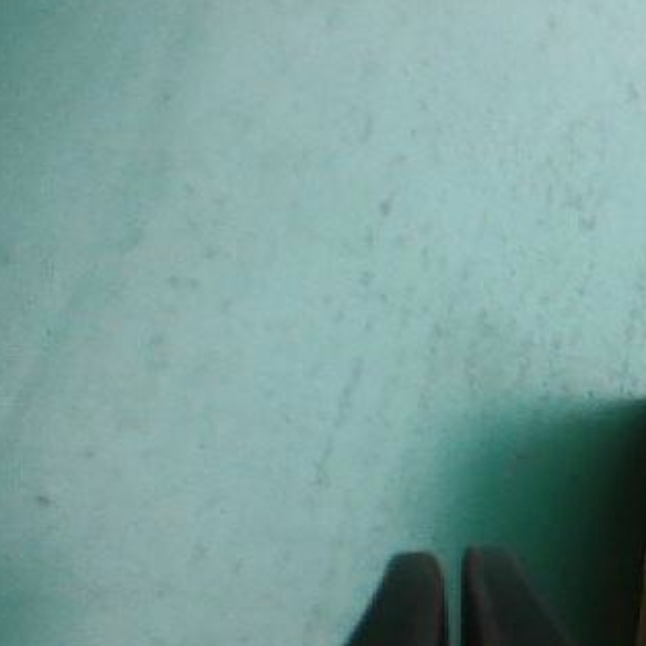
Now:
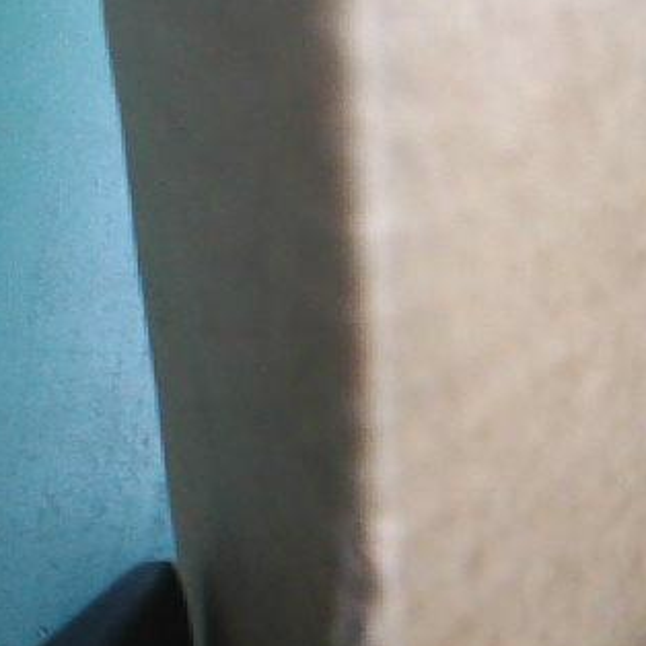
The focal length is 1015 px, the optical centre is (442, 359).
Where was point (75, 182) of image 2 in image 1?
out of view
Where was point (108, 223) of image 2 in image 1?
out of view
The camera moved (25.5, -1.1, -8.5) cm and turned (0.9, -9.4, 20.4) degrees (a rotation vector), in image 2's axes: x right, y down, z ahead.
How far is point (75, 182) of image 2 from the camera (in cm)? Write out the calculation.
Match in image 1: out of view, so can't triangulate
Depth by eye ~ 40.9 cm
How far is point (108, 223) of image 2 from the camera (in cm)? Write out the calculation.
Match in image 1: out of view, so can't triangulate
Depth by eye ~ 40.8 cm
